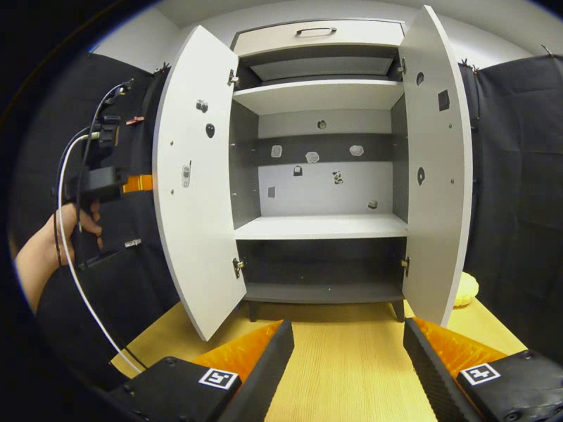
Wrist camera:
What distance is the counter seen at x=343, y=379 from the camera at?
In camera coordinates, the counter seen at x=343, y=379 has a depth of 32.3 centimetres.
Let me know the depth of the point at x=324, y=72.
The estimated depth of the point at x=324, y=72 from the camera is 67.1 centimetres.
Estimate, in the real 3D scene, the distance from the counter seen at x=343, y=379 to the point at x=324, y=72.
Going straight from the counter seen at x=343, y=379 to the point at x=324, y=72 covers 102.4 centimetres.
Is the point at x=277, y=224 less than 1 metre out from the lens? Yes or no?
yes
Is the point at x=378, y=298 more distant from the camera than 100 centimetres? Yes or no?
no
